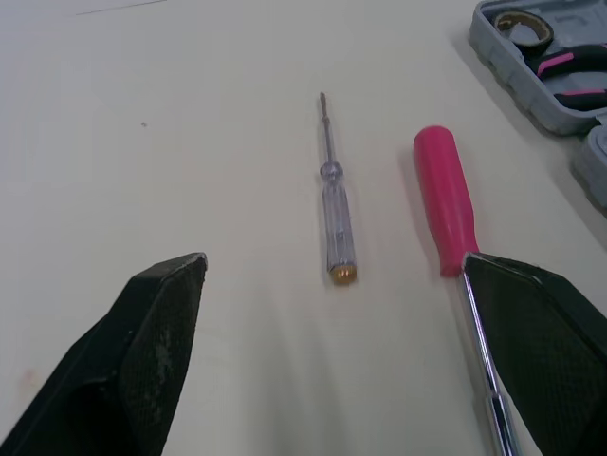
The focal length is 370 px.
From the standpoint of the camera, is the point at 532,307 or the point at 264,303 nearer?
the point at 532,307

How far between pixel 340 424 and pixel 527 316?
10.6 centimetres

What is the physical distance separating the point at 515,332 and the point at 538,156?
0.186 meters

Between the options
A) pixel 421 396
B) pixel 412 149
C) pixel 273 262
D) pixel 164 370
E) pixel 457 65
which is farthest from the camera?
pixel 457 65

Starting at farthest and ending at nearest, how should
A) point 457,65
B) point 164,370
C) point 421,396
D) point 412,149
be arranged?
point 457,65 > point 412,149 > point 421,396 > point 164,370

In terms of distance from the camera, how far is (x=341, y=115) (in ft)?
0.780

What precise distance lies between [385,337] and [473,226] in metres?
0.069

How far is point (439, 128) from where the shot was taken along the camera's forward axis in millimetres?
210

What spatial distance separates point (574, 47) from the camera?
0.239 m

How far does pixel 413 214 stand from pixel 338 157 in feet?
0.182

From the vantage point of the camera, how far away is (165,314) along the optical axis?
72 millimetres

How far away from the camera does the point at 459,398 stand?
0.521 feet

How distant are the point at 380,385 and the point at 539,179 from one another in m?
0.151

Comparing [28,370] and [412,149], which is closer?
[28,370]

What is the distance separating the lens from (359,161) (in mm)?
220

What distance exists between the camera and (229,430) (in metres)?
0.152

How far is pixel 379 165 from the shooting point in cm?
21.9

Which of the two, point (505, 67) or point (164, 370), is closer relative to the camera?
point (164, 370)

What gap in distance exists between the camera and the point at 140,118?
0.233m

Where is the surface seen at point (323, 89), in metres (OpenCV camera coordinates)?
(0.013, -0.093, 0.249)

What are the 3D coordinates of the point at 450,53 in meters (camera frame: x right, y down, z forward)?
(0.106, -0.128, 0.268)

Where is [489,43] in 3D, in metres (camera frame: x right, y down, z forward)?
(0.126, -0.127, 0.250)

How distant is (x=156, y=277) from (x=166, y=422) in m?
0.028
